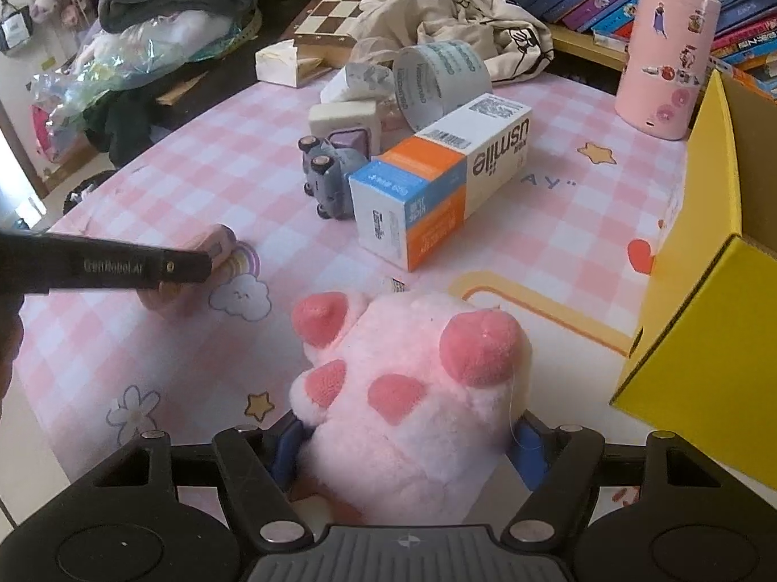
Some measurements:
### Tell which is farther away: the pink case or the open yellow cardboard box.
Looks like the pink case.

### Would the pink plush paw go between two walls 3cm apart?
yes

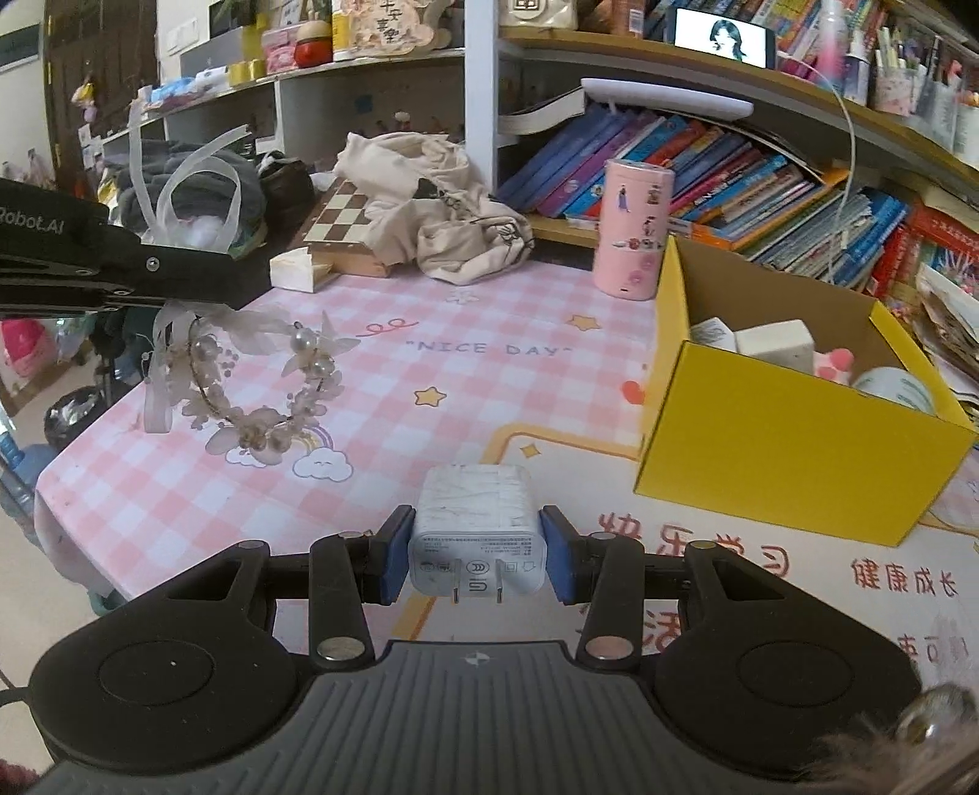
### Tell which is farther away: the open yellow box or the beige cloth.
Looks like the beige cloth.

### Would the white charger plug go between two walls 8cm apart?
yes

